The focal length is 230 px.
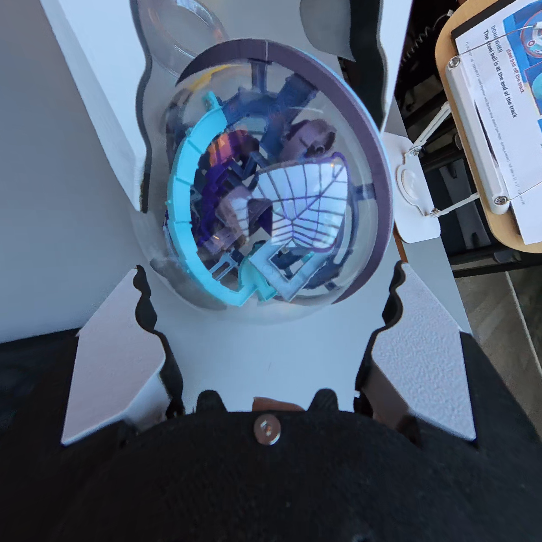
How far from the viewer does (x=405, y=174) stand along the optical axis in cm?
44.3

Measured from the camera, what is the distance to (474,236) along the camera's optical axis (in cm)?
103.9

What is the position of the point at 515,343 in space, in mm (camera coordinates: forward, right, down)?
(2661, 2865, 850)

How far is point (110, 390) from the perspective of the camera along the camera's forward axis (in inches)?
2.42

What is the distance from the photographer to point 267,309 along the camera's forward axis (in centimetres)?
15.4

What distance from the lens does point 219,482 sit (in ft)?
0.14

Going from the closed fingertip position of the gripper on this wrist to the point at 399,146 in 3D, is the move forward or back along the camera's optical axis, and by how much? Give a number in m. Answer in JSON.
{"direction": "forward", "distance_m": 0.316}

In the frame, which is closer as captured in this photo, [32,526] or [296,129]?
[32,526]

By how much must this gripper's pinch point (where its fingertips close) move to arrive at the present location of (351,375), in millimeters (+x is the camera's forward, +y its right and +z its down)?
(137, 105, 146)

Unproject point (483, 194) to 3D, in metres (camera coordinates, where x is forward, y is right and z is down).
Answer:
(0.308, 0.287, -0.104)

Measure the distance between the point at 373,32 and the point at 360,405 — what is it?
32.6 centimetres

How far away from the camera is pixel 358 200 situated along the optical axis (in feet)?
0.35

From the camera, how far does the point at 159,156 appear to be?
0.12 metres

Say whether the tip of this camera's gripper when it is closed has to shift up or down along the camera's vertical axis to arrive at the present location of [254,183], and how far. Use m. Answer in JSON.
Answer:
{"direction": "up", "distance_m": 0.027}

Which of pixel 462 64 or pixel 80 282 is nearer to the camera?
pixel 80 282

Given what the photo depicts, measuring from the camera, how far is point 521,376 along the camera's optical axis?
2.54 meters

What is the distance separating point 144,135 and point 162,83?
0.23m

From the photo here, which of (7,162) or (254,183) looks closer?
(254,183)

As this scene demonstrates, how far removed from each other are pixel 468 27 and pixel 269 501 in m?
0.51

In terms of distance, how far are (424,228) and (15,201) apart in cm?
57.4

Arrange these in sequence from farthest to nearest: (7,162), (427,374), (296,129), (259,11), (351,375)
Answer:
(259,11), (351,375), (7,162), (296,129), (427,374)

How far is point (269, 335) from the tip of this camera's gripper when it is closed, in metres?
0.12

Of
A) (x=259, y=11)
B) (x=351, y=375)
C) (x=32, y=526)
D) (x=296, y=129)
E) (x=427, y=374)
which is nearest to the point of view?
(x=32, y=526)

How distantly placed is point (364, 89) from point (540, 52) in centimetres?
34.7

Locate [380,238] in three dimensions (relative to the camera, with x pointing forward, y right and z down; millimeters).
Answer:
(113, 55, -16)

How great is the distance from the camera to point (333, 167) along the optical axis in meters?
0.10

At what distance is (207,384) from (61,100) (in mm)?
271
